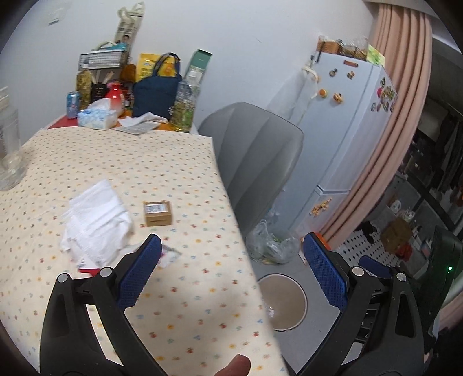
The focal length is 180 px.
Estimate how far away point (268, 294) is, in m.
0.699
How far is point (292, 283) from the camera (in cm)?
61.5
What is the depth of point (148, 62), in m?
0.617
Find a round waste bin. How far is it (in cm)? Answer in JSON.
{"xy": [285, 302], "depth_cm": 64.2}
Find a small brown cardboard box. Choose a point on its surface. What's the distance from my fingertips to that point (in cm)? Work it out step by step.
Where the fingertips would meet: pixel (231, 231), depth ≈ 13.1 cm
Small brown cardboard box: pixel (157, 213), depth ≈ 26.6 cm
Forward = object depth - fingertip depth = 26.6 - 13.1 = 13.5 cm
Right of the fingertips ≈ -11.8 cm
Down from the fingertips ≈ 1.1 cm
Total distance = √(forward² + right² + down²) = √(13.5² + (-11.8)² + 1.1²) = 18.0 cm
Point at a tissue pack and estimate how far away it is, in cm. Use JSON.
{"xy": [96, 116], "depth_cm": 43.3}
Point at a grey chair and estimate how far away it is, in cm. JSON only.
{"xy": [255, 156], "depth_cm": 72.7}
